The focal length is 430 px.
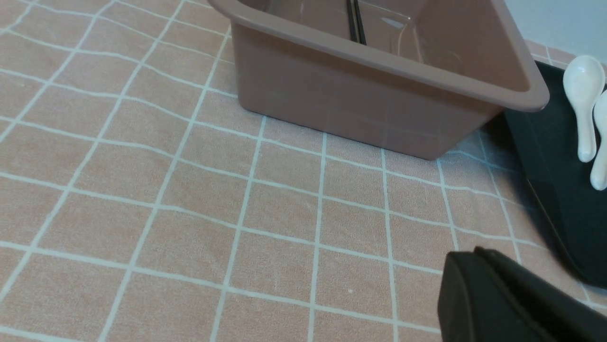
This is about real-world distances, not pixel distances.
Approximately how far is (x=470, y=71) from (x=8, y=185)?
1.109 ft

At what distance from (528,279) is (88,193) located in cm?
21.8

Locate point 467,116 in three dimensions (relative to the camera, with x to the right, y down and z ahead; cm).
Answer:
(10.6, -3.9, 28.3)

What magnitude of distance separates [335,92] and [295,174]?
0.199 feet

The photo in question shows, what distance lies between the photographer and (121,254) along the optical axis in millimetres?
217

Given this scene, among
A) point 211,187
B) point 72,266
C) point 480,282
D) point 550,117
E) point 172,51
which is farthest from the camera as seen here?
point 550,117

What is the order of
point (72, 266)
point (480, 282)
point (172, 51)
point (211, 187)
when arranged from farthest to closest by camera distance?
point (172, 51)
point (211, 187)
point (72, 266)
point (480, 282)

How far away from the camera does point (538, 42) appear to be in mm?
560

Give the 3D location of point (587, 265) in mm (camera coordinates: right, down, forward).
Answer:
(202, 64, 307)

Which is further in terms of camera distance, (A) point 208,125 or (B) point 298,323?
(A) point 208,125

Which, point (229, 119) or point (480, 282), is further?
point (229, 119)

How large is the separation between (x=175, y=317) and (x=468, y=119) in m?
0.21

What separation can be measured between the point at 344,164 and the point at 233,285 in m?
0.13

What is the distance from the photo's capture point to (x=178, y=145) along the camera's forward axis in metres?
0.28

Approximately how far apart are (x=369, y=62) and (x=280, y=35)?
0.172ft

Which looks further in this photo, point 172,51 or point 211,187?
point 172,51

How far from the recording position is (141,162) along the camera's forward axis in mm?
259

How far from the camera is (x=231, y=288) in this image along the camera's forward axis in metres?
0.22

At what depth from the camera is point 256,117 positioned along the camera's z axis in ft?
1.04

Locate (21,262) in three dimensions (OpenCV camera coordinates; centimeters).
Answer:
(-13.2, 4.0, 20.0)

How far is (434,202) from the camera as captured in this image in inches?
12.37

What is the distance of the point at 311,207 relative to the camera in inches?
10.87

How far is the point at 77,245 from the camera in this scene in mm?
214
